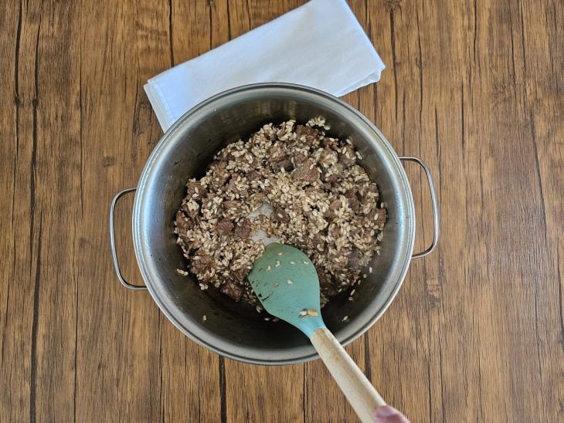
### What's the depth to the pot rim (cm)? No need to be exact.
around 67 centimeters

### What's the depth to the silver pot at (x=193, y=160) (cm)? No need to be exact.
around 72 centimeters

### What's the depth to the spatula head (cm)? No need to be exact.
around 68 centimeters

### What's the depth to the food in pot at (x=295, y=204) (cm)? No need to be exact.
around 73 centimeters

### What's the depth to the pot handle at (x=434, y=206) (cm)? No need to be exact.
around 70 centimeters

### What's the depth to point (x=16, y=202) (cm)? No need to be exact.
around 81 centimeters

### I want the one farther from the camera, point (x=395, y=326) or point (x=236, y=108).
point (x=395, y=326)

